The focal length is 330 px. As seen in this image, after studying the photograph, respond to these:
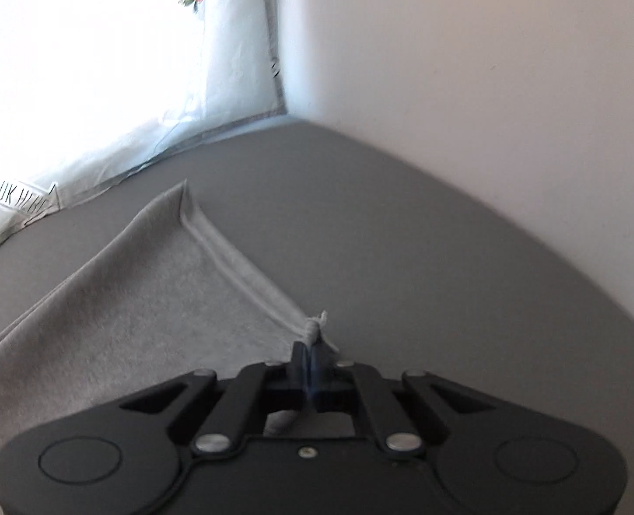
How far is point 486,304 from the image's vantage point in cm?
20.0

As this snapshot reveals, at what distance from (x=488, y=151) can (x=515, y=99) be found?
5.8cm

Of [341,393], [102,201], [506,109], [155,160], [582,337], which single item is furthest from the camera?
[155,160]

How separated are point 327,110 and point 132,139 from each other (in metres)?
0.25

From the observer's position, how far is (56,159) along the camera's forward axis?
0.28 meters

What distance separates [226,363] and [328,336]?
62 mm

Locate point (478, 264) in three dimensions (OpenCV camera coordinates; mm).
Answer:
(125, 4, 228)

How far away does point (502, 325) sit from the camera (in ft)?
0.61

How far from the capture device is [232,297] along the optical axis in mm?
202

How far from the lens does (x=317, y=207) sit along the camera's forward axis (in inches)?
10.96

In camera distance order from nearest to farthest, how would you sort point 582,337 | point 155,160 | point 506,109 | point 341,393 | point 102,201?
point 341,393, point 582,337, point 506,109, point 102,201, point 155,160

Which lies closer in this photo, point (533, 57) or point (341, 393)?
point (341, 393)

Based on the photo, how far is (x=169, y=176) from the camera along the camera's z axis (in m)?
0.33

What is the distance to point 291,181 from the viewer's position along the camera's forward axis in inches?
12.23

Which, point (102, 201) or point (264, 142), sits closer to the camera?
point (102, 201)

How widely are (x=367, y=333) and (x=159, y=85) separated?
0.36 m

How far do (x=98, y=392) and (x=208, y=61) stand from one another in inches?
15.12

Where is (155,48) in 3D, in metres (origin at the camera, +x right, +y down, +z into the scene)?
(-0.184, -0.245, 0.283)

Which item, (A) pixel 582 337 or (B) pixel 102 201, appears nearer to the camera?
(A) pixel 582 337

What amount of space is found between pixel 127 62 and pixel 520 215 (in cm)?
44.3

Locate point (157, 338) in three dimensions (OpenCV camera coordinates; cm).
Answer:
(-8.9, 4.5, 16.1)

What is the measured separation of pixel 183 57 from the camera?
0.31 m

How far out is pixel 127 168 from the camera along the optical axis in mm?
331
